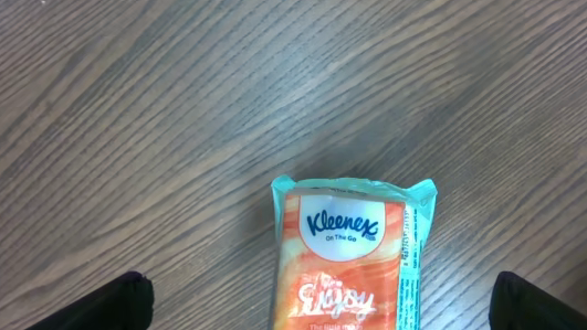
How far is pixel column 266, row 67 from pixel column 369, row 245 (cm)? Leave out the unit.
17.2
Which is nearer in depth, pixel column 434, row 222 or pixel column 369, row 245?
pixel column 369, row 245
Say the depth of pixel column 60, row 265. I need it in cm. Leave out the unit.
28.6
